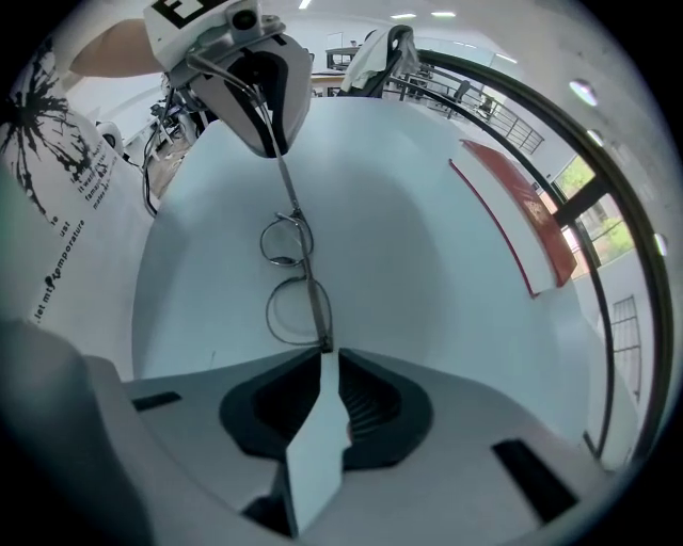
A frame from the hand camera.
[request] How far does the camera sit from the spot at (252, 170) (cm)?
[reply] around 21.0 centimetres
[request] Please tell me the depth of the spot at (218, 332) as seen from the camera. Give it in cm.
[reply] around 12.6 centimetres
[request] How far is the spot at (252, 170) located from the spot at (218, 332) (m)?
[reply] around 0.230 metres
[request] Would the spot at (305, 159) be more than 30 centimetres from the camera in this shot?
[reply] nope
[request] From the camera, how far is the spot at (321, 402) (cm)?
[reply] around 11.0 centimetres
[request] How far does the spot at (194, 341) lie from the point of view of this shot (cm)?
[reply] around 12.1 centimetres
